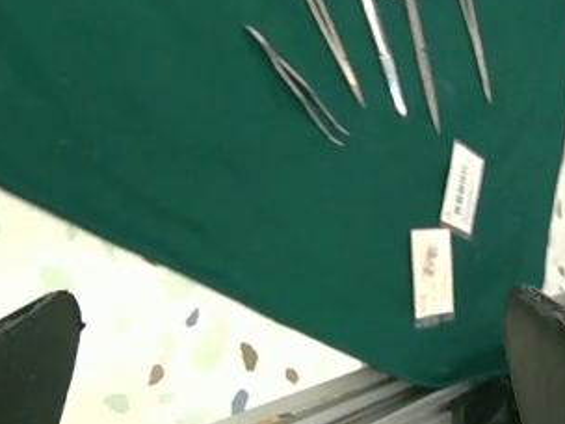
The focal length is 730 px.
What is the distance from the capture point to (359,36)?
490mm

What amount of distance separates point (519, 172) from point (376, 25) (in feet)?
0.77

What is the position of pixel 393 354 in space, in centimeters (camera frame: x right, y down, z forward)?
(7.9, 10.1, 51.6)

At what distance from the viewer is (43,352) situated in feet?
0.43

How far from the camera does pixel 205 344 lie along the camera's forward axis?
1.315ft

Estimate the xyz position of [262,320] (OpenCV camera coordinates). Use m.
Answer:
(-0.011, 0.063, 0.430)

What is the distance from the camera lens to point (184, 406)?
1.282ft

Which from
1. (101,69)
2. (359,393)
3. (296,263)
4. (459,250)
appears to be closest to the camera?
(101,69)

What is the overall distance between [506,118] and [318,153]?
255 millimetres

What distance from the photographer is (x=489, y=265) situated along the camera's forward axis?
2.018ft

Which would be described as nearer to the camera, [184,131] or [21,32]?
[21,32]

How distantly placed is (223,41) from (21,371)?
0.31 meters

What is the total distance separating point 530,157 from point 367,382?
293 millimetres

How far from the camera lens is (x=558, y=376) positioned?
114mm

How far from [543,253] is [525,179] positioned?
0.261ft

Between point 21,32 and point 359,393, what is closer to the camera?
point 21,32

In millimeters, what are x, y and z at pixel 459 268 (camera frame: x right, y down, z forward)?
(143, 45, 579)

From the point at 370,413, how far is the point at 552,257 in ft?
1.01

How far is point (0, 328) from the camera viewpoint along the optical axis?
0.392 feet

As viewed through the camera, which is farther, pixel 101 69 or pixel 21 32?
pixel 101 69

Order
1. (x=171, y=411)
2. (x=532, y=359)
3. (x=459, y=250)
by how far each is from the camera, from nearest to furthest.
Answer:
(x=532, y=359), (x=171, y=411), (x=459, y=250)

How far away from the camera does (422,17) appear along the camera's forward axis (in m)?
0.55

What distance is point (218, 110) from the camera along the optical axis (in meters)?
0.40
